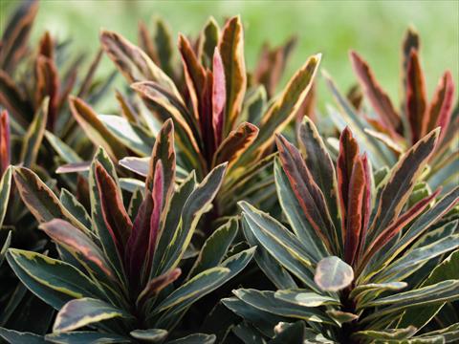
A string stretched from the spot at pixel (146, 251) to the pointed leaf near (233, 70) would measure 119mm.
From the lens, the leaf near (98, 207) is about 486mm away.
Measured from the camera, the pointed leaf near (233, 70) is 545mm away.
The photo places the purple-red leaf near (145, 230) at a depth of 463mm.
